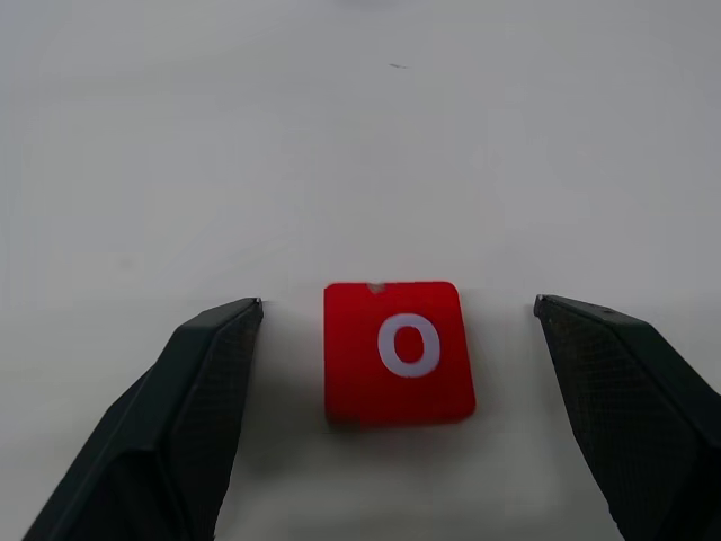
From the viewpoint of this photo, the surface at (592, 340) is 3 in away.
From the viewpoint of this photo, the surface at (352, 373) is 4 in away.
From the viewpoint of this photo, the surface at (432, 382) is 4 in away.
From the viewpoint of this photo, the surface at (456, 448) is 4 in away.
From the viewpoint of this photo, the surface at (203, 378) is 3 in away.
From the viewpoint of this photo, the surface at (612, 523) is 4 in away.
